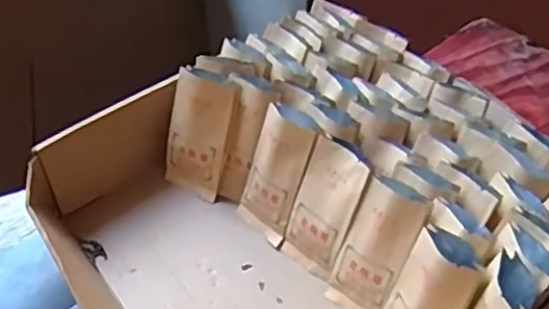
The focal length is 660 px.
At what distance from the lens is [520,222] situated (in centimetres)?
42.8

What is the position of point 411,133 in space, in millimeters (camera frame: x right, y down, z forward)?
(104, -16, 500)

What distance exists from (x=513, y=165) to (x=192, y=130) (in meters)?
0.251

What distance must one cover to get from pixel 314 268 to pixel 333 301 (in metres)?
0.032

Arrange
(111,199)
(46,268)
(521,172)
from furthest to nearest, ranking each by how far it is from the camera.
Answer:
(46,268) > (111,199) > (521,172)

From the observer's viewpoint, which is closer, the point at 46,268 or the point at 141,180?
the point at 141,180

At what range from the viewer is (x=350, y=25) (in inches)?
22.88

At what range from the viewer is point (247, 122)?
0.536 metres

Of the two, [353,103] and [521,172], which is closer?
[521,172]

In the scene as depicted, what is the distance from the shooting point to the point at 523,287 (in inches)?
15.66

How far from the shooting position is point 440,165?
1.552 ft

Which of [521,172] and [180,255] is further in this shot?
[180,255]

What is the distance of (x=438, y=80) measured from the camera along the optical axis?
1.736ft

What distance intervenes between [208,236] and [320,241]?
9.9 centimetres

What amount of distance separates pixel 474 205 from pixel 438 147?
0.052m

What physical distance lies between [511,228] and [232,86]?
0.774 ft

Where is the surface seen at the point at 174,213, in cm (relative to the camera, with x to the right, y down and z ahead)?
(-8.6, 5.1, 56.0)

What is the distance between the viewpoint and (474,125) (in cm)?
49.2

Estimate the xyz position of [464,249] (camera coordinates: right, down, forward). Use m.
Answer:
(0.122, 0.061, 0.422)

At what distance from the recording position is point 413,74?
0.538m

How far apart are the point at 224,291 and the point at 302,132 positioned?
139 mm

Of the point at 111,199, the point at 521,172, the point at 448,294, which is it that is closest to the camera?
the point at 448,294

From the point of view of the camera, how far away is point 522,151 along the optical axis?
475mm
